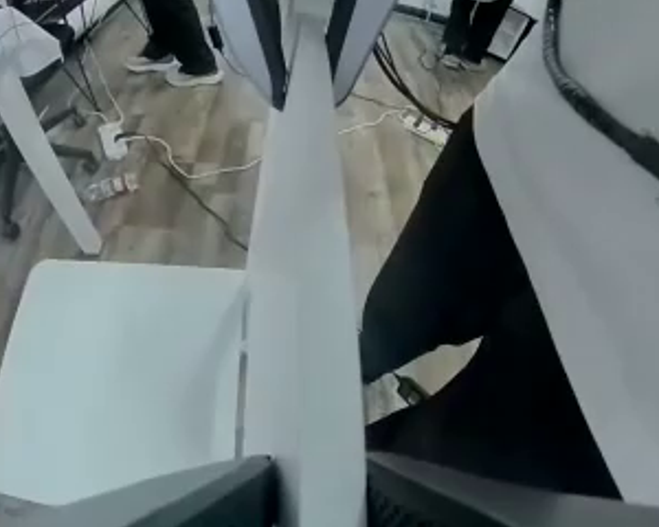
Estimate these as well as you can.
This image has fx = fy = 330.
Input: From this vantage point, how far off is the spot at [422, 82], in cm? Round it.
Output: 205 cm
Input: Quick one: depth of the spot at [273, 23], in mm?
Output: 166 mm
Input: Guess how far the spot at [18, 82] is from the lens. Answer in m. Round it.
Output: 0.48 m
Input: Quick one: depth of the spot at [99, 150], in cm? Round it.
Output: 118 cm
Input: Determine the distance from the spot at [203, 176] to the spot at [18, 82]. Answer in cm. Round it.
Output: 76 cm
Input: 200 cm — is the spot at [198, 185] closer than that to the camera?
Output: yes
